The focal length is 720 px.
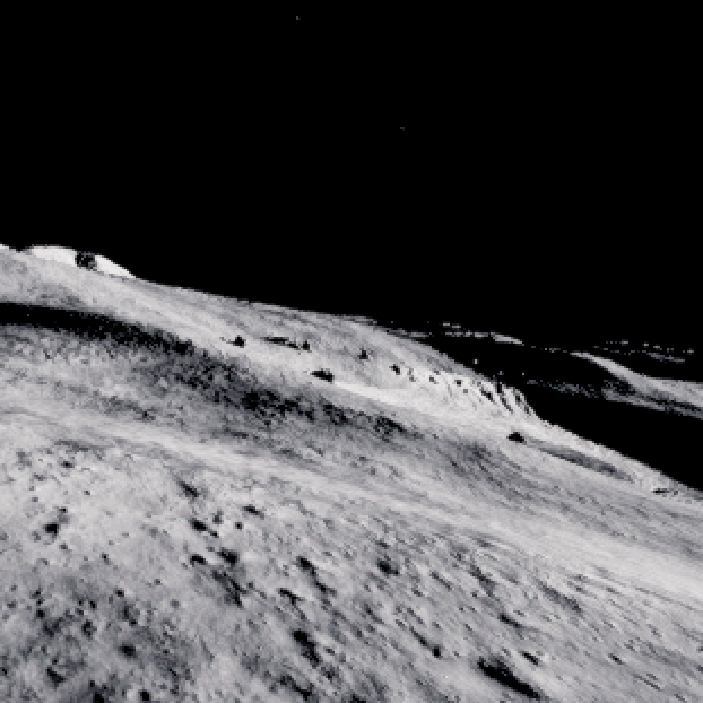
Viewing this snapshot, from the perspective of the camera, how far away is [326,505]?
24.6m

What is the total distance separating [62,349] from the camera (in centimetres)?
7918

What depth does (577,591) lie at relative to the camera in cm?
1973

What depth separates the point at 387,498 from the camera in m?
37.1

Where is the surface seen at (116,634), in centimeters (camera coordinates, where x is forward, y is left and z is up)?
(1265, 349, -446)

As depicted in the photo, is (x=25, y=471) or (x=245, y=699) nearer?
(x=245, y=699)

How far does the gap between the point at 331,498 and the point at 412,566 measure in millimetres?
8611

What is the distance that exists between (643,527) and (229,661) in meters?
41.8

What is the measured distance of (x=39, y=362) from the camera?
232ft

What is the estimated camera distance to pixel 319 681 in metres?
12.0

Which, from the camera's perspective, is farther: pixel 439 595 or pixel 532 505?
pixel 532 505

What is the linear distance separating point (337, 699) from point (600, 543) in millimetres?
29960

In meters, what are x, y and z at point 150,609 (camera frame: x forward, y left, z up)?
(13.63, 3.23, -4.43)

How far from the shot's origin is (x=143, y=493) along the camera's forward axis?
20463mm

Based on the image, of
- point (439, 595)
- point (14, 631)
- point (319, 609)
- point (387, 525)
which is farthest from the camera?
point (387, 525)

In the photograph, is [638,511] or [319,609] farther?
[638,511]

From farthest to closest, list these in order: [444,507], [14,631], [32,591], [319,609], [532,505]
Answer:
[532,505]
[444,507]
[319,609]
[32,591]
[14,631]

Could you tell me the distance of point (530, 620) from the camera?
638 inches

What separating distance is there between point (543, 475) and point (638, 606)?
43.4 metres

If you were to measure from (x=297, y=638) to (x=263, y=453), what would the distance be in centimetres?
3528

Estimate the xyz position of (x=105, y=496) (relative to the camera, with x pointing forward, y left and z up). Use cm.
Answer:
(1964, 574, -357)

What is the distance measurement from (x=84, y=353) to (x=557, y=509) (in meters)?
51.6

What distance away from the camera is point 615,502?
181 ft
